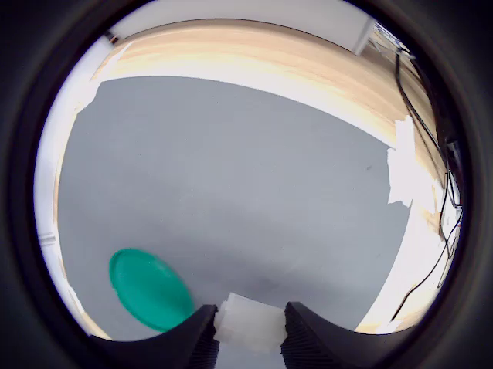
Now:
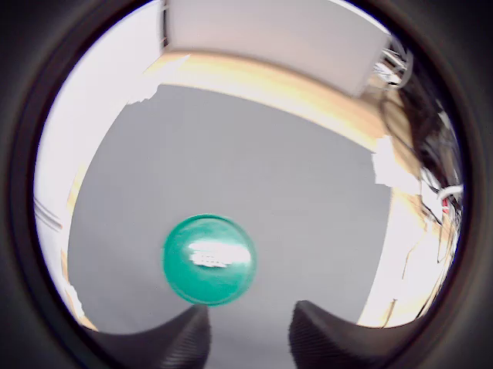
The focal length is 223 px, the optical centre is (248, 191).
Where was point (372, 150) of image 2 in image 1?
[388, 144]
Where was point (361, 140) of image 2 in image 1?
[366, 125]
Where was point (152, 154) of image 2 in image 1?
[87, 177]
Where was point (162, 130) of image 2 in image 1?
[93, 147]
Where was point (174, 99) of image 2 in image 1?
[105, 102]
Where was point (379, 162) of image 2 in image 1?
[394, 165]
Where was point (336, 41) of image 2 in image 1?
out of view
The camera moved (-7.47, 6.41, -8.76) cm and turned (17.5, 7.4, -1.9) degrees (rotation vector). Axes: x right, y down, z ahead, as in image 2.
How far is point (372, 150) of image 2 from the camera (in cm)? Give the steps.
Same point in image 1: (388, 144)
Lens distortion: too large to triangulate
Depth: about 24.0 cm
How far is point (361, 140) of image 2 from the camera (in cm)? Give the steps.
Same point in image 1: (366, 125)
Lens distortion: too large to triangulate
Depth: about 24.3 cm
